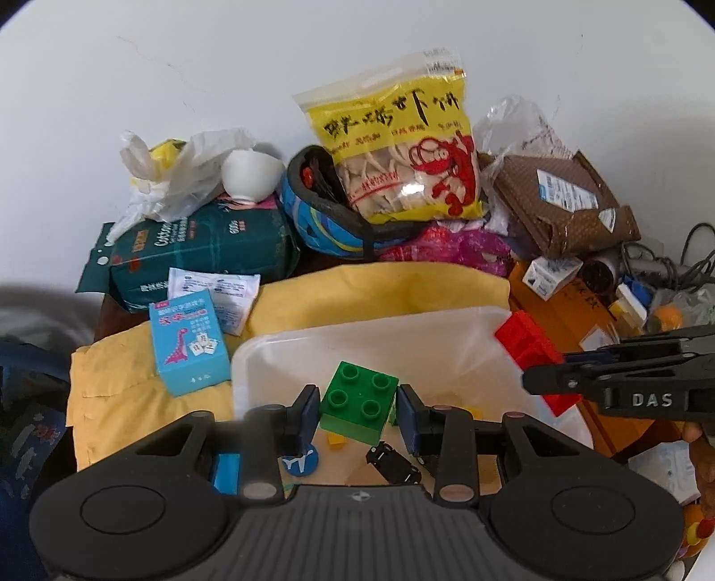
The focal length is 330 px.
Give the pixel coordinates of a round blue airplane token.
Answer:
[298, 461]

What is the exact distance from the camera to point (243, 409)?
21.4 centimetres

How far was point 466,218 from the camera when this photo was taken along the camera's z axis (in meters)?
0.491

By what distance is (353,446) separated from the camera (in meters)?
0.342

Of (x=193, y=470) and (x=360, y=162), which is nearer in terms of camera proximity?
(x=193, y=470)

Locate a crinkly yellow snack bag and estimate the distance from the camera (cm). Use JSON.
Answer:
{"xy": [402, 148], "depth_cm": 44.7}

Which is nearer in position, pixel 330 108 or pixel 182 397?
pixel 182 397

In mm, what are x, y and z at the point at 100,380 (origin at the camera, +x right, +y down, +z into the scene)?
(-302, 73, 302)

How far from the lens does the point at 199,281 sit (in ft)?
1.343

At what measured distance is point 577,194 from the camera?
1.465ft

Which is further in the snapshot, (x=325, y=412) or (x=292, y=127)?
(x=292, y=127)

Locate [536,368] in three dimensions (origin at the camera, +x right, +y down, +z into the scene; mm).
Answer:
(108, 30, 179)

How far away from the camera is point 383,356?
12.47 inches

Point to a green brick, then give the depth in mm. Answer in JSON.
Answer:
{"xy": [360, 402], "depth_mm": 143}

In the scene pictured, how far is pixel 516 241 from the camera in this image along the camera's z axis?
1.606 ft

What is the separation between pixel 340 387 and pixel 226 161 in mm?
413

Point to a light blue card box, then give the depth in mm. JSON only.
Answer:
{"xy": [188, 347], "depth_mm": 325}

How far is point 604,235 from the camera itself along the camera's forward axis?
16.09 inches

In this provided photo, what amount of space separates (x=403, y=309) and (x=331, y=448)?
21.1 cm

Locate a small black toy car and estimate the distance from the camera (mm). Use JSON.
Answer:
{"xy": [393, 461], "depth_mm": 321}

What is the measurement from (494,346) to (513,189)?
0.837 ft

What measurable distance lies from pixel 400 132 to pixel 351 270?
0.741 ft
